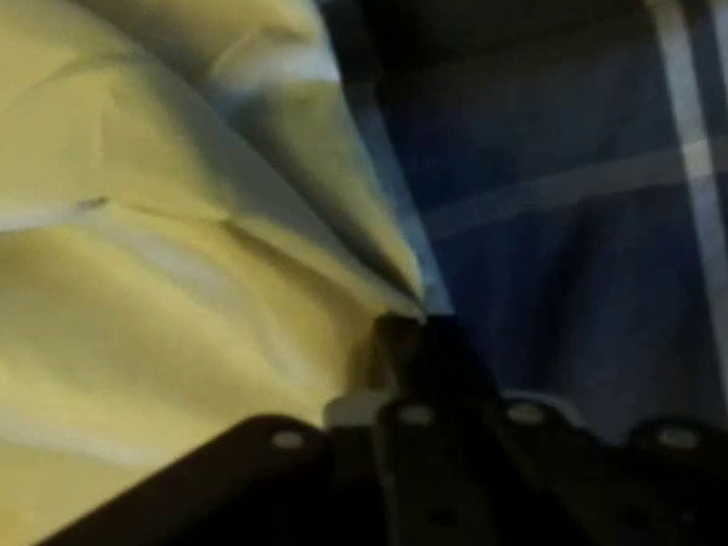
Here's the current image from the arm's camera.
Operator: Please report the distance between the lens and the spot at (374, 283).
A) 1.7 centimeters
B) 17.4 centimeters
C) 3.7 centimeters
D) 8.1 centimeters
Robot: B
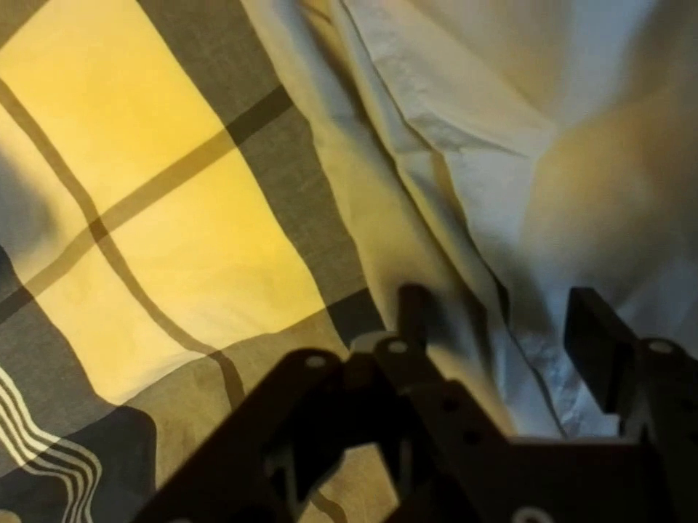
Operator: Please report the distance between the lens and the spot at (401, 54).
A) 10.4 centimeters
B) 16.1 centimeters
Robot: B
